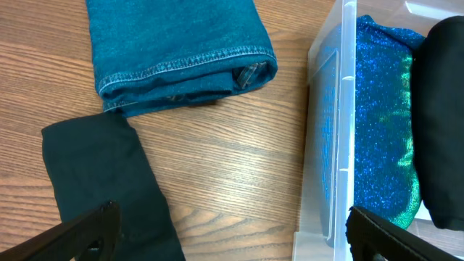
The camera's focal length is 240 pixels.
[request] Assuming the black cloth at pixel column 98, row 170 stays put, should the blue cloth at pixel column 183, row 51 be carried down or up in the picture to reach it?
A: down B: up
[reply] A
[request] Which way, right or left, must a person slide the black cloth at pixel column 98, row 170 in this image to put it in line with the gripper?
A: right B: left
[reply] A
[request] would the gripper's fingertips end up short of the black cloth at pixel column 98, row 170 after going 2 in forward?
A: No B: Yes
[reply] B
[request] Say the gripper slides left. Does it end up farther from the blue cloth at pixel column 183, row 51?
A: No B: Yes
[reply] A
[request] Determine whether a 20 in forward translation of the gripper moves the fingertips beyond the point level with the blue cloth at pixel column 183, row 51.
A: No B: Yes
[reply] B
